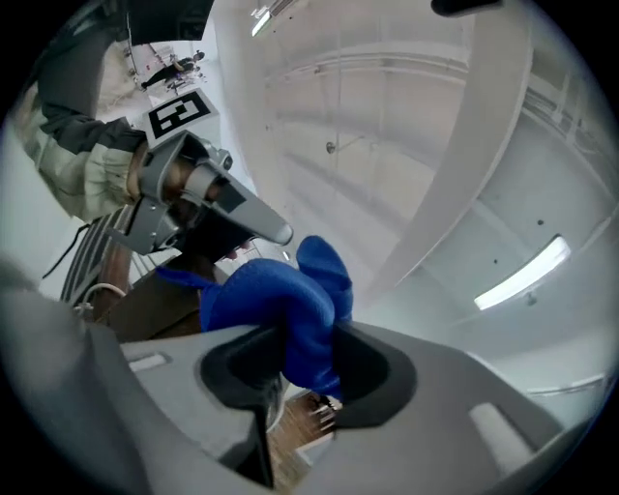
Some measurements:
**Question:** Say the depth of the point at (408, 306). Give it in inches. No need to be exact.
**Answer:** approximately 91 in

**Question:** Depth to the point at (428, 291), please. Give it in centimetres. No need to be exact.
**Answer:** approximately 232 cm

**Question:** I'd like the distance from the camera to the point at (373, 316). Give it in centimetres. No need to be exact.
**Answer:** approximately 239 cm

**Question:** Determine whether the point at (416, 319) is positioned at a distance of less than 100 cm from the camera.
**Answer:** no

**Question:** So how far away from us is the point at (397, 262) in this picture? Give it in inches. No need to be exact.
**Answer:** approximately 43 in

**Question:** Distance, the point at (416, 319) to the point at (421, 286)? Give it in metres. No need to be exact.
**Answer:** approximately 0.65 m

